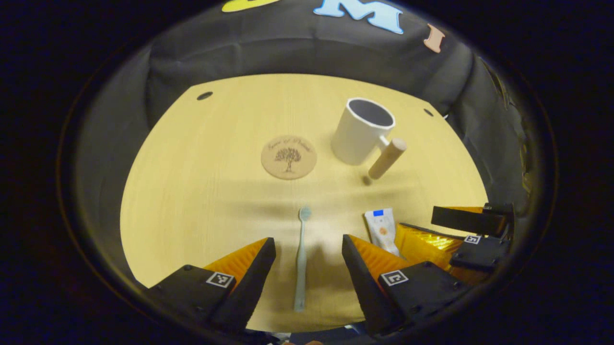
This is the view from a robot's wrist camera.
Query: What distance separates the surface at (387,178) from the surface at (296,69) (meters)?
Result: ~0.673 m
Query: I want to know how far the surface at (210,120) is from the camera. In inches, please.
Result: ~12.1 in
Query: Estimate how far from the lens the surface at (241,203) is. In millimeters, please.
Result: ~215 mm
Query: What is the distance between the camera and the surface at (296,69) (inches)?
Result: ~21.6 in
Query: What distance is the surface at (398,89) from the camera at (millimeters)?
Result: ~602 mm
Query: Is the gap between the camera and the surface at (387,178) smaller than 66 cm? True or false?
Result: True
